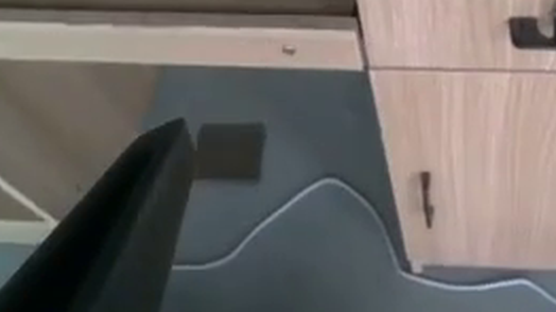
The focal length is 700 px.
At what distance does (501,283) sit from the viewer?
3.369 ft

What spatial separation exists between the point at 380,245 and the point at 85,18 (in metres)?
0.64

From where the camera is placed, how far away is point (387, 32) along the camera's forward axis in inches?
19.87

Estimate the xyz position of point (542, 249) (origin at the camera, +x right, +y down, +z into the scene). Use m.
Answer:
(0.333, 0.118, 0.832)

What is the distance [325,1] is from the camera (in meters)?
0.54

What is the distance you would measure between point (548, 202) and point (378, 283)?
40.4 centimetres

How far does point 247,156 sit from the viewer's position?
119.1 centimetres

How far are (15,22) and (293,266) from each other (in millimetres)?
614

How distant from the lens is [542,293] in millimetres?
1007

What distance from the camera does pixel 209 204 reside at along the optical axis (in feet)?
3.85

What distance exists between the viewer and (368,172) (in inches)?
44.95

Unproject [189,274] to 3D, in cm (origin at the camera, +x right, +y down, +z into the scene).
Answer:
(-13.5, 18.8, 113.6)

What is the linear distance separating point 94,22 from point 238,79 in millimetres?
684

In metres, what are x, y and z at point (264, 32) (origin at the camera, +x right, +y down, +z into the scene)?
(-0.009, -0.096, 0.551)

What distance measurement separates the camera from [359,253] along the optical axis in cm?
109.4

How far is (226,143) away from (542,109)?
0.72 m

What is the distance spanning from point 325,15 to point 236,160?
0.68 m

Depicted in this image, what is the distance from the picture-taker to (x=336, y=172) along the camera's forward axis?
1154 mm
